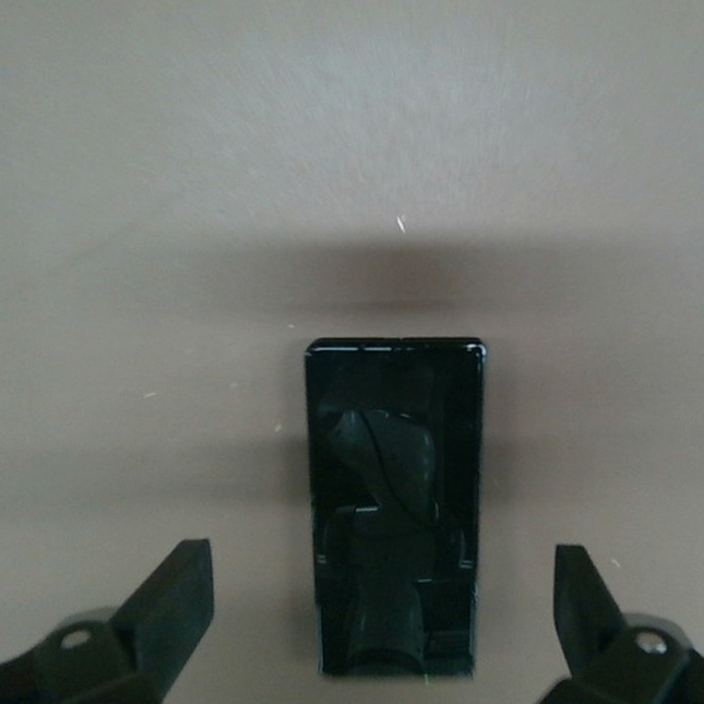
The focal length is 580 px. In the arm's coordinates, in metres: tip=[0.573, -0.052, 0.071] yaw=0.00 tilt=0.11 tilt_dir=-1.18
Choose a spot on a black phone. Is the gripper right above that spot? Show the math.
Black phone: at (395, 404)
Going straight down, the gripper lands at: (390, 455)
Error right in the image ≈ 0.002 m
Error up in the image ≈ 0.022 m
Image right, in the arm's axes = (cos(yaw), sin(yaw)) = (cos(0.00), sin(0.00)) = (1.000, 0.000)
Image up, in the arm's axes = (-sin(yaw), cos(yaw)) = (0.000, 1.000)
Move = error right · image right + error up · image up = 0.002 · (1.000, 0.000) + 0.022 · (0.000, 1.000) = (0.002, 0.022) m
New position = tip + move = (0.573, -0.052) + (0.002, 0.022) = (0.575, -0.030) m
Length of the move = √(0.002² + 0.022²) = 0.022 m
Lined up (within 0.02 m)? 0.022 ≥ 0.02, so no
